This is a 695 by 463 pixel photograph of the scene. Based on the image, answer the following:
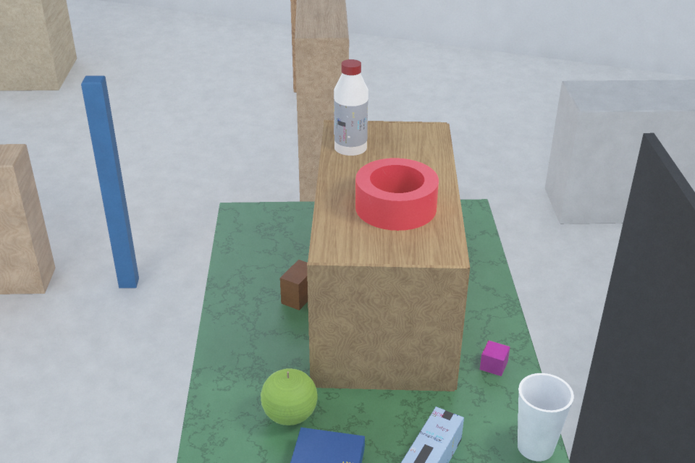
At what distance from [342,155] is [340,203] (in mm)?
140

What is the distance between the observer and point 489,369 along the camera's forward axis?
4.108ft

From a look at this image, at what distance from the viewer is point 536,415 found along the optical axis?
106.7cm

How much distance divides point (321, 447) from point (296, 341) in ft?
0.78

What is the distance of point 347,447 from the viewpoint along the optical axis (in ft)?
3.63

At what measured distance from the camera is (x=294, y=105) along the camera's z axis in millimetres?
3934

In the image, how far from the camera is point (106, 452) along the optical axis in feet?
7.38

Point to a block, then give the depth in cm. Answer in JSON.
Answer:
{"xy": [295, 286], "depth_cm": 134.8}

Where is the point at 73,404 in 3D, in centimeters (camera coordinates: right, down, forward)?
(-76.3, 48.3, 239.0)

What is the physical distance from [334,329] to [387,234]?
148 mm

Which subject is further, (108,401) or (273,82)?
(273,82)

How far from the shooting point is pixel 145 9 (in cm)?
494.5

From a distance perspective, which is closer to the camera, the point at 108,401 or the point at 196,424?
the point at 196,424

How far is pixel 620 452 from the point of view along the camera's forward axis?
5.713ft

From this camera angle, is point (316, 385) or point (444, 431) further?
point (316, 385)

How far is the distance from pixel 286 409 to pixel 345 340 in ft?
0.41

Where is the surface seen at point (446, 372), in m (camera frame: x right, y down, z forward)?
(0.139, 0.199, 1.206)

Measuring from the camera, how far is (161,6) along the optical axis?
194.97 inches
